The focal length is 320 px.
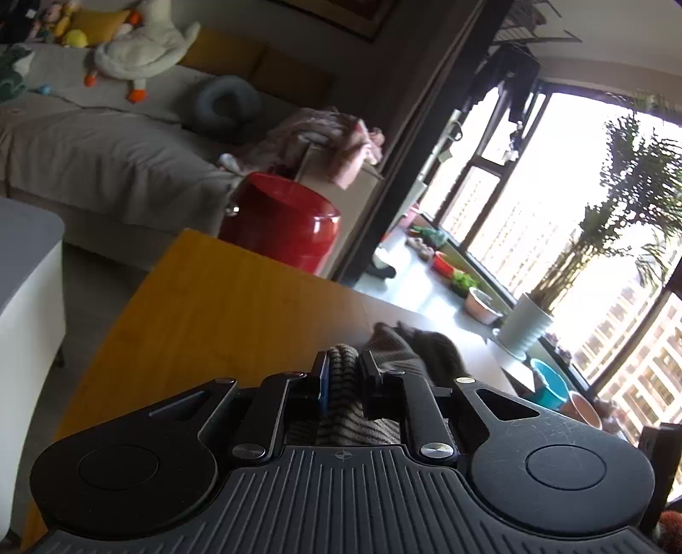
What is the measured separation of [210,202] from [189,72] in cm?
82.0

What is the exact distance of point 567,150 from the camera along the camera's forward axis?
209.1cm

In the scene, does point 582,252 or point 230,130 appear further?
point 582,252

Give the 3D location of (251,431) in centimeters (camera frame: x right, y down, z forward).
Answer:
(-2.1, 3.5, 6.7)

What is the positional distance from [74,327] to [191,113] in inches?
38.16

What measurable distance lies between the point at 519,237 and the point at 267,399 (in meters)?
2.93

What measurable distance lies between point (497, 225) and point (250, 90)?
2508 millimetres

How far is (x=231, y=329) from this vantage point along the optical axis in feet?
0.94

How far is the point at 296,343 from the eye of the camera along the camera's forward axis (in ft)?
1.03

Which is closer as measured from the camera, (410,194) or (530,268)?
(410,194)

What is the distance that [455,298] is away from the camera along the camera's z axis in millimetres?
2432

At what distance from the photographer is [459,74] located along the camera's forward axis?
1.17m

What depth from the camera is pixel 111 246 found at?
0.85 metres

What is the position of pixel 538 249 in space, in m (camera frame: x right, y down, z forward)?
(1.640, -0.271, 2.292)

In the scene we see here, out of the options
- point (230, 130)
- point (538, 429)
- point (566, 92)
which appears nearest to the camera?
point (538, 429)

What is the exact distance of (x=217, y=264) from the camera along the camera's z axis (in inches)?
14.18

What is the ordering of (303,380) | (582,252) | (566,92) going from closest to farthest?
(303,380)
(582,252)
(566,92)

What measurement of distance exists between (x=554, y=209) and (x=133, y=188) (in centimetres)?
280.6

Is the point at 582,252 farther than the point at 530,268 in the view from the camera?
No

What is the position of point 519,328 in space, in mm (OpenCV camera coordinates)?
(1125, 293, 1783)

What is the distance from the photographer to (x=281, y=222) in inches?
23.43

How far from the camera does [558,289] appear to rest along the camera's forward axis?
1.70m

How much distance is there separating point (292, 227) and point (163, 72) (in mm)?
1186
